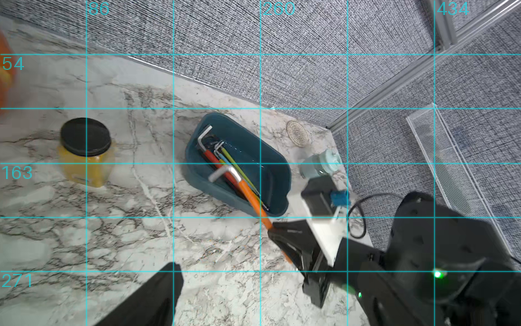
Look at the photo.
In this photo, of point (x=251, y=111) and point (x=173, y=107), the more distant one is point (x=251, y=111).
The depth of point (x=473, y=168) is 0.536 m.
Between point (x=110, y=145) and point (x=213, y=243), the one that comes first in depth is point (x=110, y=145).
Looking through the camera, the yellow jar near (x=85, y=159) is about 0.223 m away.
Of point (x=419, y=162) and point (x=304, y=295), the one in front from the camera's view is point (x=304, y=295).
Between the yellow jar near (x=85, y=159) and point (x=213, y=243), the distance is 0.230 m.
